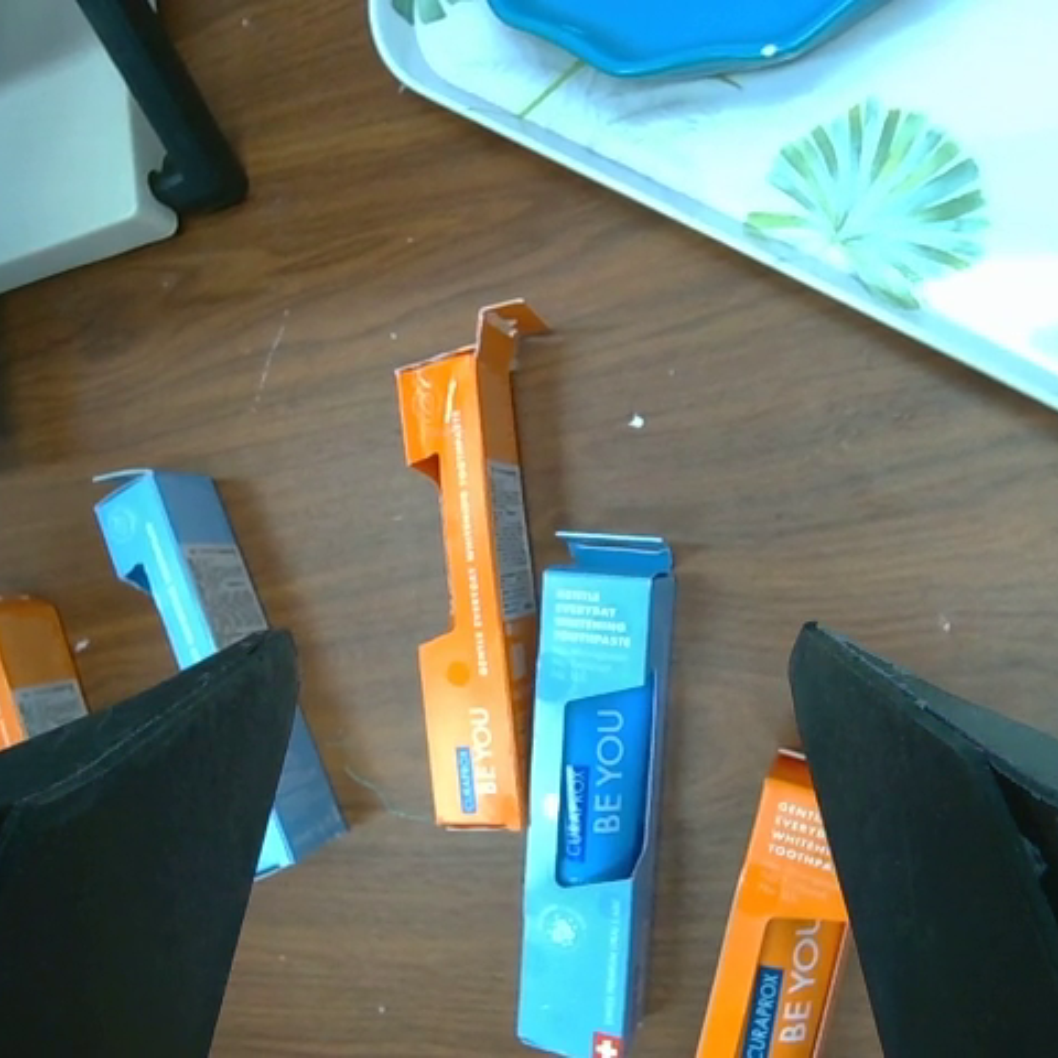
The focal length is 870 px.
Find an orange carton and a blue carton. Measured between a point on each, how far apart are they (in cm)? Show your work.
Orange carton: at (455, 395), depth ≈ 28.7 cm
Blue carton: at (607, 605), depth ≈ 27.6 cm
Offset in the image plane ≈ 8.4 cm
Depth offset = 28.7 - 27.6 = 1.1 cm
Straight-line distance = √(offset in the image plane² + depth offset²) = √(8.4² + 1.1²) = 8.5 cm
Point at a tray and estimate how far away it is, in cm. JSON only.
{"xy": [988, 175], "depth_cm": 26.2}
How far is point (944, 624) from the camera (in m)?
0.27
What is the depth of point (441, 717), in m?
0.29
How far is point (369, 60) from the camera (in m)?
0.34
